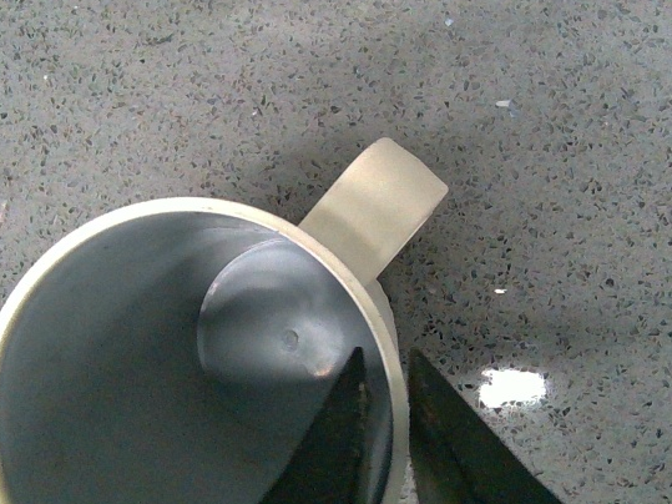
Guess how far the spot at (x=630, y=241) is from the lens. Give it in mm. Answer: 168 millimeters
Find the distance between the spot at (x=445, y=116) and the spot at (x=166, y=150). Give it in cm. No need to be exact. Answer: 11 centimeters
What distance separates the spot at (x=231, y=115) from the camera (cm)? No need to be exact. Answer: 19 centimeters
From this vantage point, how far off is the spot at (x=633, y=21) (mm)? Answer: 169 millimeters
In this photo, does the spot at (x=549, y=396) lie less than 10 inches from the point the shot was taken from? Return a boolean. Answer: true
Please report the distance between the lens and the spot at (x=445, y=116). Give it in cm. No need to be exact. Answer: 18 centimeters
